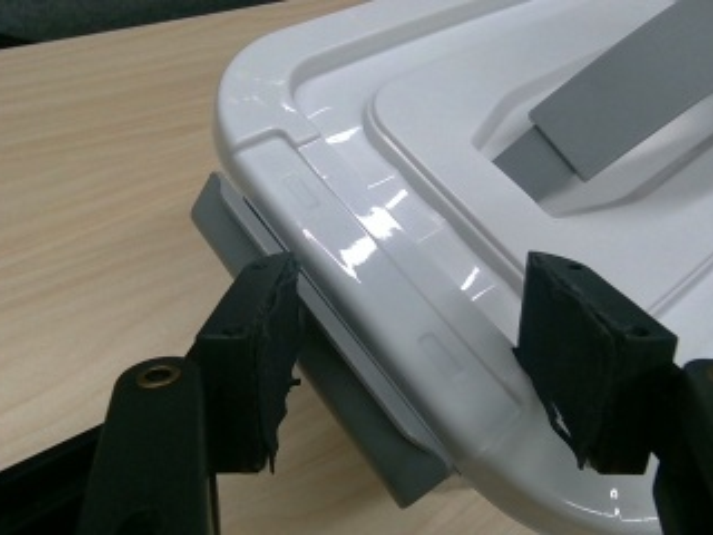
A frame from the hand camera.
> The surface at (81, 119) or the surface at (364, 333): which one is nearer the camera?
the surface at (364, 333)
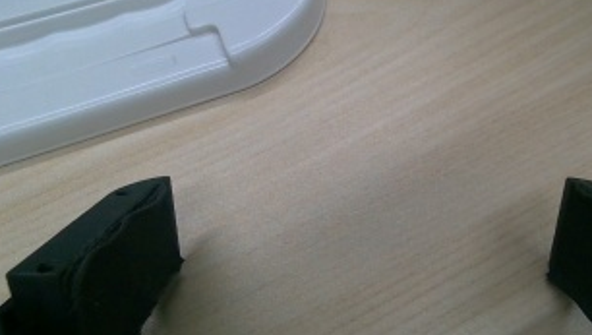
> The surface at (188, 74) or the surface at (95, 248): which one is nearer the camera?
the surface at (95, 248)
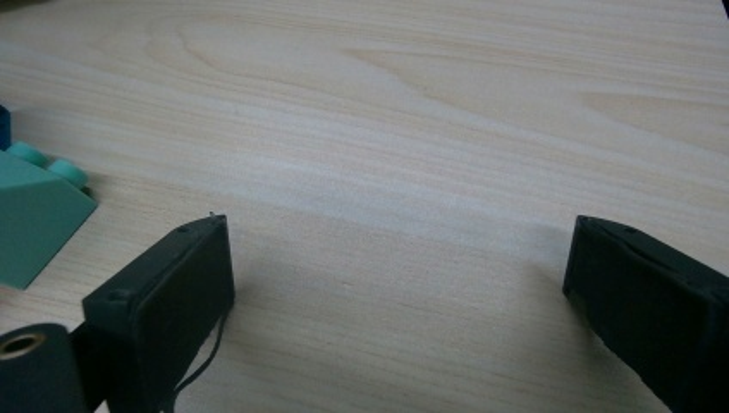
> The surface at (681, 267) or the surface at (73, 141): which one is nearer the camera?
the surface at (681, 267)
